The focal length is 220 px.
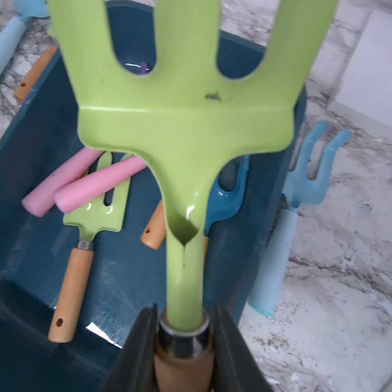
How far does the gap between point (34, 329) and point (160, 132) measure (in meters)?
0.251

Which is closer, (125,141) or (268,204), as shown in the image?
(125,141)

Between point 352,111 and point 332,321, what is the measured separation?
0.223 metres

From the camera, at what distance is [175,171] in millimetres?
76

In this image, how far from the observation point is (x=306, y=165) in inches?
10.71

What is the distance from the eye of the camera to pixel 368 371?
0.234 m

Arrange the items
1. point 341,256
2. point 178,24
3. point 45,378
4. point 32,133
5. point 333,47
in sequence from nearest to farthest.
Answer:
point 178,24 → point 45,378 → point 32,133 → point 341,256 → point 333,47

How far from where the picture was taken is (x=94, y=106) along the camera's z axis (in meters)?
0.070

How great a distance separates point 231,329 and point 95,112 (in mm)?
82

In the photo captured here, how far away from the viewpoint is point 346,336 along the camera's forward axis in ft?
0.788

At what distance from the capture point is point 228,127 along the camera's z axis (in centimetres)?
7.8

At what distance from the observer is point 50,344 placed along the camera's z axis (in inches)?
8.23

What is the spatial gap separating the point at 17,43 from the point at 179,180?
37.1 cm

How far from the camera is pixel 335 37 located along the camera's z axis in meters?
0.318

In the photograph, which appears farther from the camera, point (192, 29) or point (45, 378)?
point (45, 378)

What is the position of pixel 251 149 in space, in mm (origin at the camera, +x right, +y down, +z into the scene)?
(20, -16, 83)

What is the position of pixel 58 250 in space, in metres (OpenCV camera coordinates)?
(-0.153, 0.057, 0.236)
